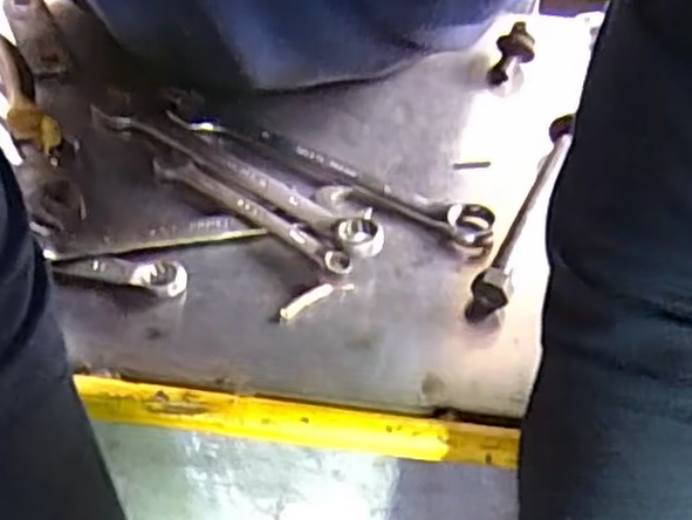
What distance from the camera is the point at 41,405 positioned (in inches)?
10.91

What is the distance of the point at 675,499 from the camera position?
0.268m

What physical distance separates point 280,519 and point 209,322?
0.089 m

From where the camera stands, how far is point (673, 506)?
26.8 cm

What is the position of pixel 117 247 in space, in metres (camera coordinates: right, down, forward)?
(-0.102, -0.005, 0.378)

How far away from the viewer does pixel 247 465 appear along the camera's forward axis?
1.187ft

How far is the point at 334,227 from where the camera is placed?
1.303ft

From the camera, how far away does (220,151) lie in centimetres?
43.0

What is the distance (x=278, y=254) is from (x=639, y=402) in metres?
0.179

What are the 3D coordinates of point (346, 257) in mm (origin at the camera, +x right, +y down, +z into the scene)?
(0, -1, 388)

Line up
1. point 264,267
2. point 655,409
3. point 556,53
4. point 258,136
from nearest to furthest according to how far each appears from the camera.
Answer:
point 655,409
point 264,267
point 258,136
point 556,53

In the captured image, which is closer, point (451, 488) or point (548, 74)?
point (451, 488)

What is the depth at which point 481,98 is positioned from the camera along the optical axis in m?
0.579

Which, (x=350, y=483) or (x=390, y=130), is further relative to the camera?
(x=390, y=130)

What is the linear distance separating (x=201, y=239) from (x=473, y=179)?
248mm

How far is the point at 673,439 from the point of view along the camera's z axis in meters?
0.271

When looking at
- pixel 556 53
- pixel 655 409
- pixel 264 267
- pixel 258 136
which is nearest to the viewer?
pixel 655 409

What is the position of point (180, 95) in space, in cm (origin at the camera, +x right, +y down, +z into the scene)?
(-8.9, -8.8, 45.5)

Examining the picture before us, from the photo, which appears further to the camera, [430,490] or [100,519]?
[430,490]

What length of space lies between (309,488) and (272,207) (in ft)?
0.430

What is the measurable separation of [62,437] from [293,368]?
0.341ft

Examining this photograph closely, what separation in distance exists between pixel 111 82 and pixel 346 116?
0.127m

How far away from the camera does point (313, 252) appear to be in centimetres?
39.0
